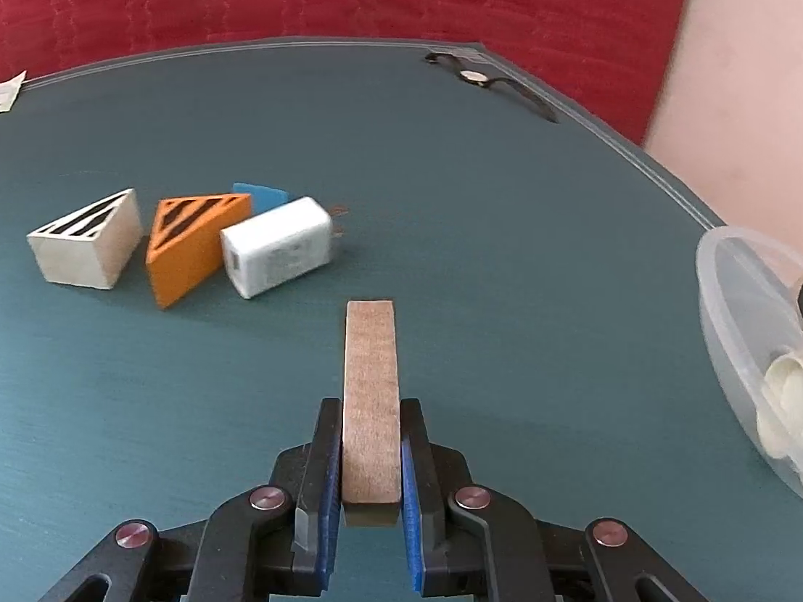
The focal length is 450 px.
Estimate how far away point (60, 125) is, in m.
0.298
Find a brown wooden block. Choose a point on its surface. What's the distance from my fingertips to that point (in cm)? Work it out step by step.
Where the fingertips would meet: pixel (377, 413), depth ~ 13.1 cm
Brown wooden block: pixel (371, 415), depth ~ 10.8 cm
Ahead = object depth - fingertip depth = 10.8 - 13.1 = -2.3 cm
Right of the fingertips ~ -0.1 cm
Down from the fingertips ~ -0.6 cm
Total distance = sqrt(ahead**2 + right**2 + down**2) = sqrt((-2.3)**2 + (-0.1)**2 + (-0.6)**2) = 2.4 cm
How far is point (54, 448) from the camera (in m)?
0.126
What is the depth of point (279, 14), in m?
0.486
